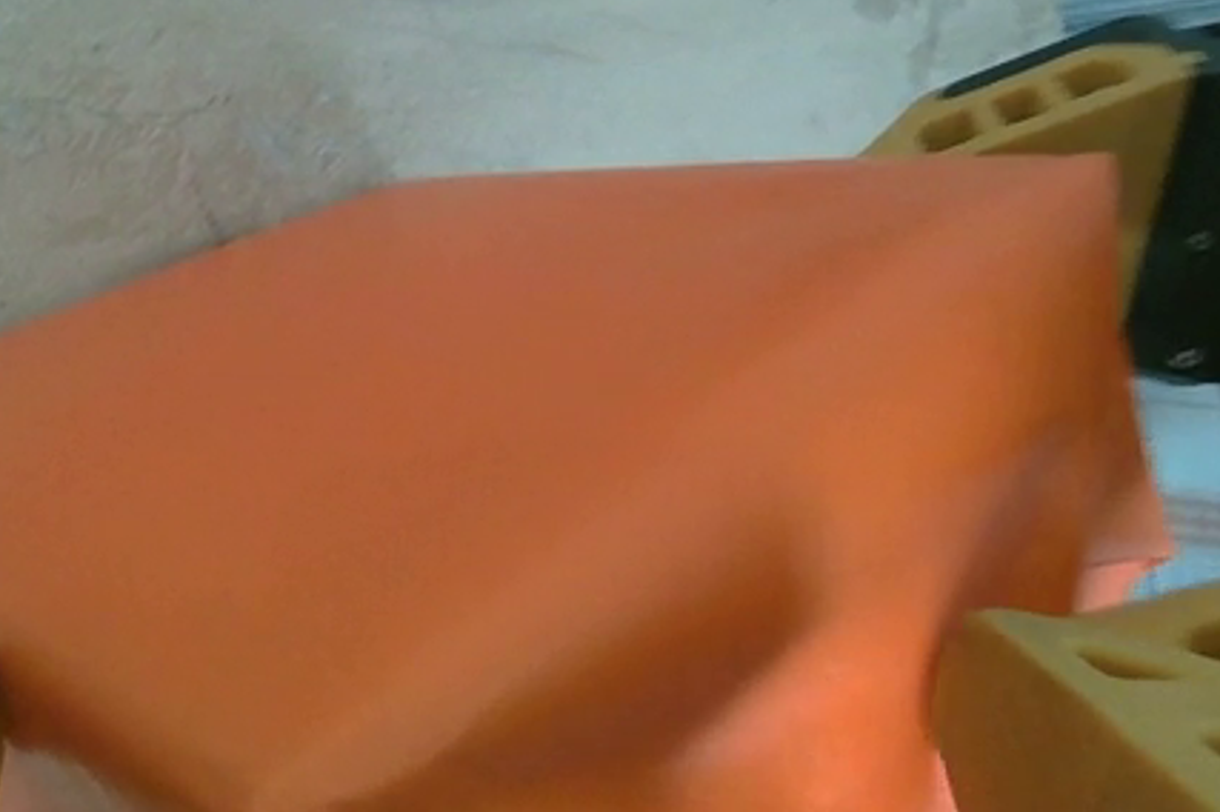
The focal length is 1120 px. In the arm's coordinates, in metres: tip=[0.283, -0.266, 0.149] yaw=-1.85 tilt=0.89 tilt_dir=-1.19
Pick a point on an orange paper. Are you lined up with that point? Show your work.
Orange paper: at (464, 567)
Where the gripper would land if lowered straight down: (458, 668)
Offset right in the image ≈ -0.005 m
Offset up in the image ≈ 0.010 m
Image right, in the arm's axes = (cos(yaw), sin(yaw)) = (cos(-1.85), sin(-1.85)) = (-0.276, -0.961)
Image up, in the arm's axes = (-sin(yaw), cos(yaw)) = (0.961, -0.276)
Move = offset right × image right + offset up × image up = -0.005 × (-0.276, -0.961) + 0.010 × (0.961, -0.276) = (0.011, 0.002) m
New position = tip + move = (0.283, -0.266) + (0.011, 0.002) = (0.294, -0.264) m
Length of the move = √(0.011² + 0.002²) = 0.011 m
Lined up (within 0.02 m)? 0.011 < 0.02, so yes
